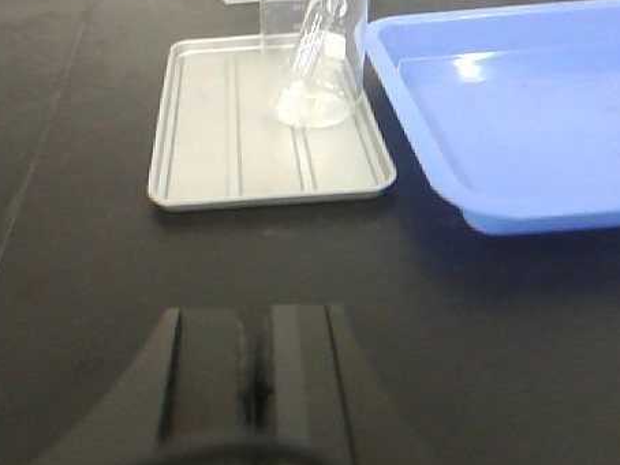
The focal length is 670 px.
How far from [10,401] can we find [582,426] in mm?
230

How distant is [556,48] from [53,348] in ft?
1.42

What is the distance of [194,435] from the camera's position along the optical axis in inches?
3.29

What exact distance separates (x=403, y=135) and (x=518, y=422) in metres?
0.22

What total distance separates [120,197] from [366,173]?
149mm

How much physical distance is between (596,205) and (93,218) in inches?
10.36

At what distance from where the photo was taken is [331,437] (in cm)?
8.2

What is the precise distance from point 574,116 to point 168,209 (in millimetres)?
274

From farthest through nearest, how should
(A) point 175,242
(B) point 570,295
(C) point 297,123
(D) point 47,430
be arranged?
1. (C) point 297,123
2. (A) point 175,242
3. (B) point 570,295
4. (D) point 47,430

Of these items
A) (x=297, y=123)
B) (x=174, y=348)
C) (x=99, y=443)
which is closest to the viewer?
(x=99, y=443)

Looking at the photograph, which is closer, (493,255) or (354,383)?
(354,383)

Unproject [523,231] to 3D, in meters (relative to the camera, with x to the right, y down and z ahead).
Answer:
(0.109, -0.001, 0.360)

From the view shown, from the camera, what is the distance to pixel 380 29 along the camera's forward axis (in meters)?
0.51

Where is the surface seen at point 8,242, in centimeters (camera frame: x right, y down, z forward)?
(-16.7, 0.6, 36.6)

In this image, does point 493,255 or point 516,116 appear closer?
point 493,255

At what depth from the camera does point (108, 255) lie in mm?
356

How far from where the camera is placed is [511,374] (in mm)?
297

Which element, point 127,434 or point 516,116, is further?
point 516,116

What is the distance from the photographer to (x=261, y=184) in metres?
0.41

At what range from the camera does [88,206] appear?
391 mm

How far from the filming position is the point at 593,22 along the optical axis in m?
0.53

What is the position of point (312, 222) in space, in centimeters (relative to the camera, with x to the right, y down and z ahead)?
(0.1, -0.5, 37.8)

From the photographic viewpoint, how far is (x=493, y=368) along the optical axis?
0.30 meters
